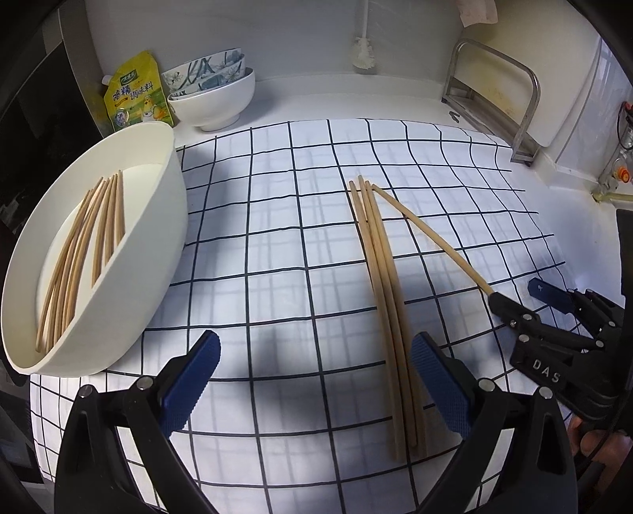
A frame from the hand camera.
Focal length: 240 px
What's the distance from my viewpoint to the checked cloth at [277, 245], in m? Around 0.193 meters.
How far away does the white oval tray at [158, 237] sit from the point where this was shot, in m? Around 0.135 meters.
Next: depth of the surface at [458, 167] minus depth of the surface at [268, 269]. Answer in m. Around 0.064 meters.
Do you think the surface at [507, 189] or the surface at [381, 82] is closer to the camera? The surface at [507, 189].
In three-dimensional space, how far apart are the checked cloth at [277, 245] and the white oval tray at [158, 237], in m? Around 0.093 meters.
